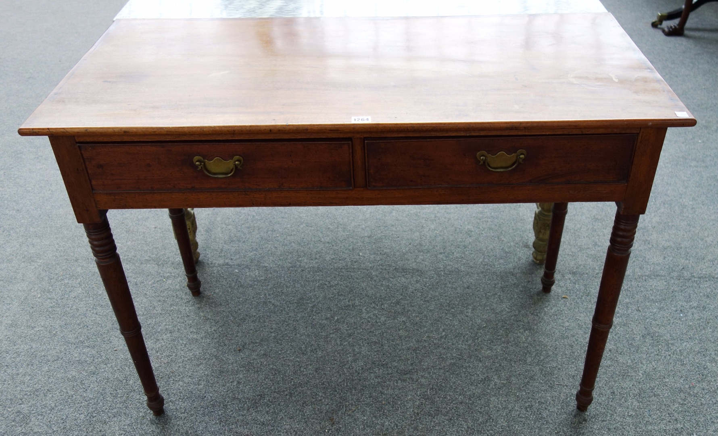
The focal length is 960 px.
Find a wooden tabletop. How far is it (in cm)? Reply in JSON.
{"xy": [355, 78], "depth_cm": 161.7}
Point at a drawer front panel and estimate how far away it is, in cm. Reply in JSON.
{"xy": [245, 177], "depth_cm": 155.2}
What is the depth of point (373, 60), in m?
1.682
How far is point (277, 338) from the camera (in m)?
2.018
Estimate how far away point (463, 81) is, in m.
1.600
